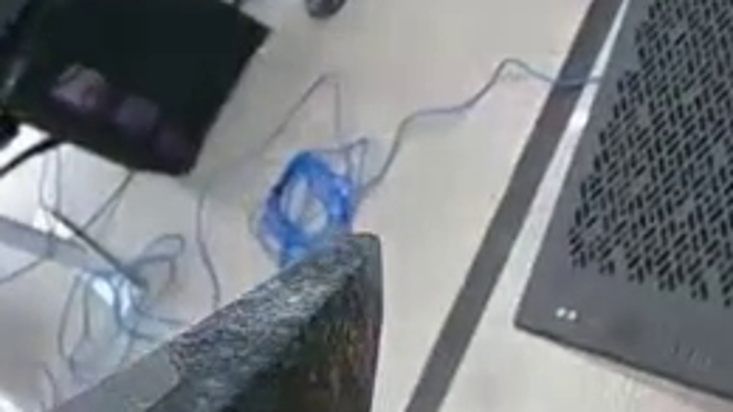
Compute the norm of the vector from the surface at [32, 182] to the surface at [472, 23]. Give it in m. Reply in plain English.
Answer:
I get 1.64 m.
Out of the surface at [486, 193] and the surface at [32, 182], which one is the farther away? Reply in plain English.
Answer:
The surface at [32, 182] is the more distant one.
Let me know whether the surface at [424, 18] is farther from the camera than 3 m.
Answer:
No
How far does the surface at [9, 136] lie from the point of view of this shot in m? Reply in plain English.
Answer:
The surface at [9, 136] sits about 2.32 m away.
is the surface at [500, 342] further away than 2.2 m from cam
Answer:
No
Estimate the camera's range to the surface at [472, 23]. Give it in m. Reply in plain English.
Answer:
1.86 m.
